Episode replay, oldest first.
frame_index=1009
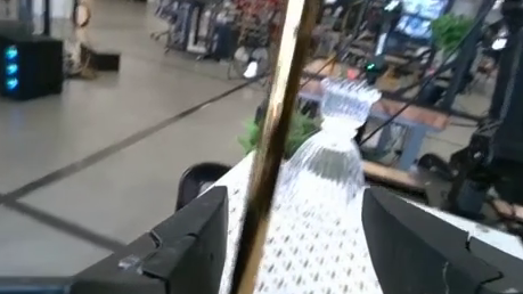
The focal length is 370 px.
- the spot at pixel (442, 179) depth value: 2.5 feet
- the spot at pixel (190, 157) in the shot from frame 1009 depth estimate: 8.1 feet
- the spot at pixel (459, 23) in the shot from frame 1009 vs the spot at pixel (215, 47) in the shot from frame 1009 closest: the spot at pixel (459, 23) in the shot from frame 1009
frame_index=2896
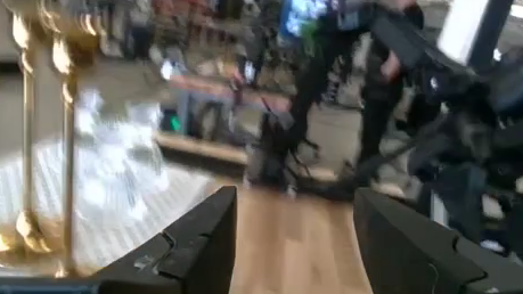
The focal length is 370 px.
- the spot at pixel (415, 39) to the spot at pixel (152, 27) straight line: 12.3 feet
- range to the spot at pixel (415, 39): 1.8 feet
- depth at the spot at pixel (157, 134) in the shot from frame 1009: 8.8 feet
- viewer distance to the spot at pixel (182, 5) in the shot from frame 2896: 12.5 feet
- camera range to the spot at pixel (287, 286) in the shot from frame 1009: 0.7 feet
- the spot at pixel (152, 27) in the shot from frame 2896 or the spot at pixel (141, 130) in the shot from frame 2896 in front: the spot at pixel (141, 130) in the shot from frame 2896
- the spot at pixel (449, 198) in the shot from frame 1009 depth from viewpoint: 2.2 feet
